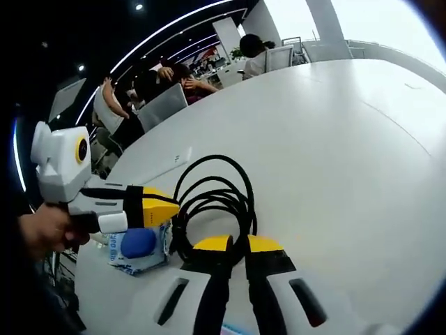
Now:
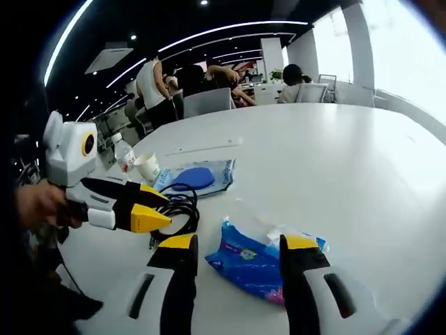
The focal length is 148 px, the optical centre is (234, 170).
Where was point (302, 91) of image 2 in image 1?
[269, 58]
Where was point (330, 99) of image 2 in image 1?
[300, 61]
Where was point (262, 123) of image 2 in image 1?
[221, 114]
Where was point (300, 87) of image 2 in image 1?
[266, 55]
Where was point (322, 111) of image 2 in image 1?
[294, 75]
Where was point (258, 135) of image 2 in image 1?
[215, 135]
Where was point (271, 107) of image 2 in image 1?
[234, 88]
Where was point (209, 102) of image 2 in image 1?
[165, 105]
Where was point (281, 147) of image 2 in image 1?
[246, 149]
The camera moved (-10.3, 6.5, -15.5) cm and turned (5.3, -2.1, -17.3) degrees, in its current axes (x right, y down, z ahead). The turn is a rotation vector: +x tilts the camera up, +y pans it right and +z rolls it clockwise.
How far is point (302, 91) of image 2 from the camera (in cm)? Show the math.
Same point in image 1: (269, 58)
Lens distortion: too large to triangulate
Estimated depth ≈ 115.0 cm
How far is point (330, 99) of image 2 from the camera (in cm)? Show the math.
Same point in image 1: (300, 61)
Lens distortion: too large to triangulate
Estimated depth ≈ 186.0 cm
